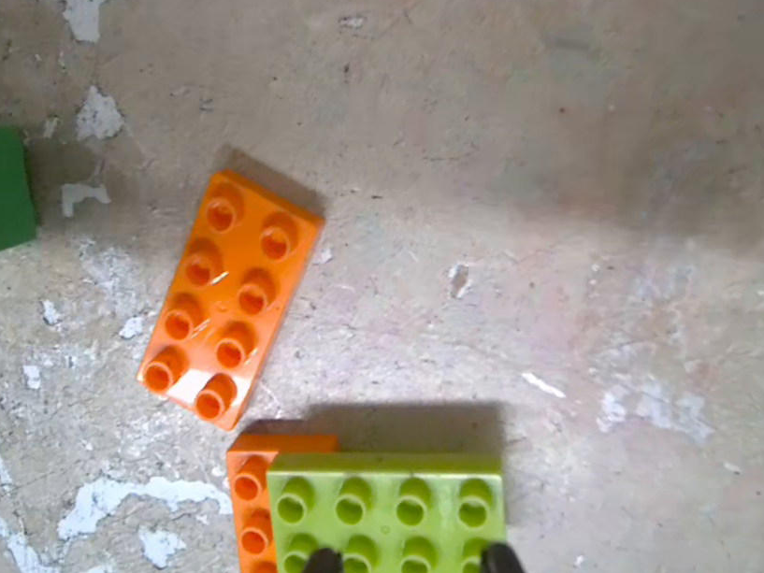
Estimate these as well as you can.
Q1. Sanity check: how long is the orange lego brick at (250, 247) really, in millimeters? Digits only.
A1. 64

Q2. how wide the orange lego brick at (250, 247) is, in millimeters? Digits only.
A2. 32

